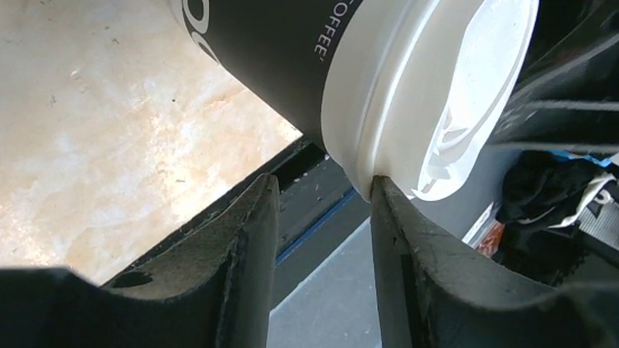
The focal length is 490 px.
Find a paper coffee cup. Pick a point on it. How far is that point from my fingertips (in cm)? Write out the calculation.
Where the fingertips would meet: at (322, 185), depth ~ 14.9 cm
Paper coffee cup: at (365, 18), depth ~ 12.9 cm
Forward = object depth - fingertip depth = 12.9 - 14.9 = -2.0 cm
Right of the fingertips ~ 1.1 cm
Down from the fingertips ~ -4.7 cm
Total distance = sqrt(forward**2 + right**2 + down**2) = sqrt((-2.0)**2 + 1.1**2 + (-4.7)**2) = 5.2 cm
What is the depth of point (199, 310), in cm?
5.6
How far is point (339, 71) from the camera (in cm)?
13.3
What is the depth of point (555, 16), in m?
0.242
